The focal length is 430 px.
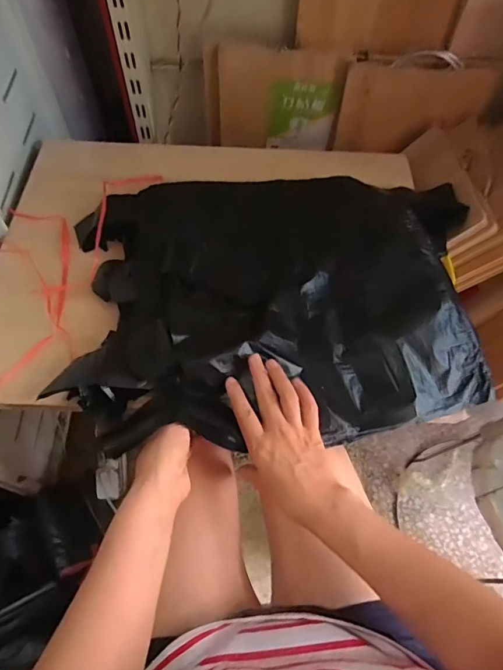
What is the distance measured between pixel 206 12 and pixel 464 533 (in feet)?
3.650

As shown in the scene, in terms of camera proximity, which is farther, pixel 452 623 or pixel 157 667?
pixel 157 667

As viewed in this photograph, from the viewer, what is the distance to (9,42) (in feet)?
2.310

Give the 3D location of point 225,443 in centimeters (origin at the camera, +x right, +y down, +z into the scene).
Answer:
(-2.7, 11.4, 44.9)

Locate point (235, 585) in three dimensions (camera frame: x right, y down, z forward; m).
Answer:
(-0.018, 0.277, 0.467)

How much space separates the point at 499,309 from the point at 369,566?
708mm

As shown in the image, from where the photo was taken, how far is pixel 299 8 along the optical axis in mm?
762

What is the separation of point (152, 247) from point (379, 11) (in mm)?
587

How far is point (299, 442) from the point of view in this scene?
1.450ft

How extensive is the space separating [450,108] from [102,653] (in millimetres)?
942

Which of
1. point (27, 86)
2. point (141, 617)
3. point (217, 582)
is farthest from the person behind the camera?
point (27, 86)

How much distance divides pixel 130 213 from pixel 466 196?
55.2 cm

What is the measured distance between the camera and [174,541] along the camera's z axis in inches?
17.16

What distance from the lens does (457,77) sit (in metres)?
0.769

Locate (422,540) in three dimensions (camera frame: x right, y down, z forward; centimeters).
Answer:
(34.9, 41.9, 86.8)

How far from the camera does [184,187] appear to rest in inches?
26.67

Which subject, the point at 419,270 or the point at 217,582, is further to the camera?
the point at 419,270

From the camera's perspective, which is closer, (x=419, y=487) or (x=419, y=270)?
(x=419, y=270)

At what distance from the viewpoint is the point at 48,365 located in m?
0.558

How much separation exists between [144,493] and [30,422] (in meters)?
0.516

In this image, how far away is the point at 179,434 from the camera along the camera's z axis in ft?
1.336

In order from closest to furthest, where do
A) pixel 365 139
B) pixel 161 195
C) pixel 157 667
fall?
pixel 157 667 < pixel 161 195 < pixel 365 139

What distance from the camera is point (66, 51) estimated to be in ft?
2.811
